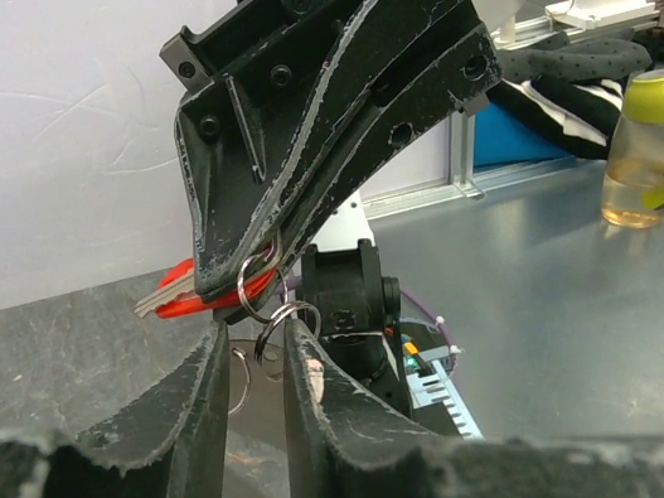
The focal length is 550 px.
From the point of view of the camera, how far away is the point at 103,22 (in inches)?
23.47

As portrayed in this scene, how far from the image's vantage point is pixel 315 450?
0.217 feet

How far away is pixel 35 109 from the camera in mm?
621

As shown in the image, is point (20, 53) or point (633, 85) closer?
point (20, 53)

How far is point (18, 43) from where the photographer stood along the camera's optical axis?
1.905 feet

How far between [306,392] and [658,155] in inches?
26.51

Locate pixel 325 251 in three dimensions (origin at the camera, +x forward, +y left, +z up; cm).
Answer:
(47.6, 0.7, -0.2)

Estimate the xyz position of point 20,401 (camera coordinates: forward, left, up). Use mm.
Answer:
(565, 349, -171)

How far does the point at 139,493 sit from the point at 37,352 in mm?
688

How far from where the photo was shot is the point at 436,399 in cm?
52.2

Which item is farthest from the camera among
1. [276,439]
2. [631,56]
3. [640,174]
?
[631,56]

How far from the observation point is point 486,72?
0.608 feet

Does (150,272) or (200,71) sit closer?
(200,71)

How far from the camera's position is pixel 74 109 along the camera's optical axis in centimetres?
63.4

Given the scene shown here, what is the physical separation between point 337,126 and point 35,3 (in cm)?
57.1

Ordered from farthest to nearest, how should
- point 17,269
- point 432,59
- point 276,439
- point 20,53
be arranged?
point 17,269, point 20,53, point 276,439, point 432,59

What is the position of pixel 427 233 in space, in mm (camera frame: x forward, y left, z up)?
(739, -123, 19)

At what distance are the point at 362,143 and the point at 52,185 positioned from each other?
632 mm

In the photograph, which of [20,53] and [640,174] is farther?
[640,174]

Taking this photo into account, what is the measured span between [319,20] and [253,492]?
407 mm

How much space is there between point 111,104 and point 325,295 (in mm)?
389

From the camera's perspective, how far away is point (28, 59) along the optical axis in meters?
0.591

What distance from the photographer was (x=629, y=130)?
2.142ft
